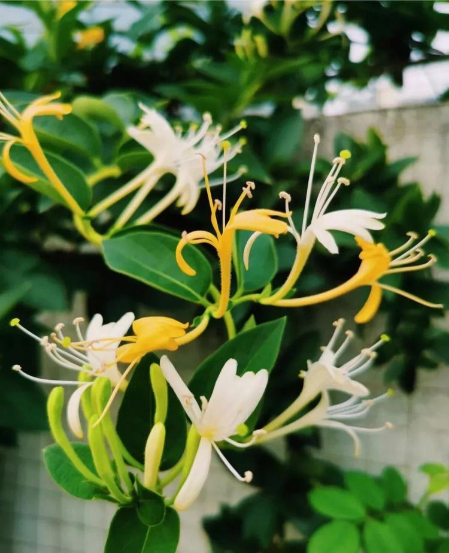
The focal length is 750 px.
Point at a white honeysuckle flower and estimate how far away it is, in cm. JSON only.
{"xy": [217, 420], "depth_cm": 20.8}
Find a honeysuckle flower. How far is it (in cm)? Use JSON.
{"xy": [103, 353], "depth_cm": 22.4}
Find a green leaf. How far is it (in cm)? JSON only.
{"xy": [145, 414], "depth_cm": 22.9}
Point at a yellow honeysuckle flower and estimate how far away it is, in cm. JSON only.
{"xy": [373, 275], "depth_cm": 21.6}
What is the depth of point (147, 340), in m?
0.200
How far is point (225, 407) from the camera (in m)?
0.204
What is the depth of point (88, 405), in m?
0.220
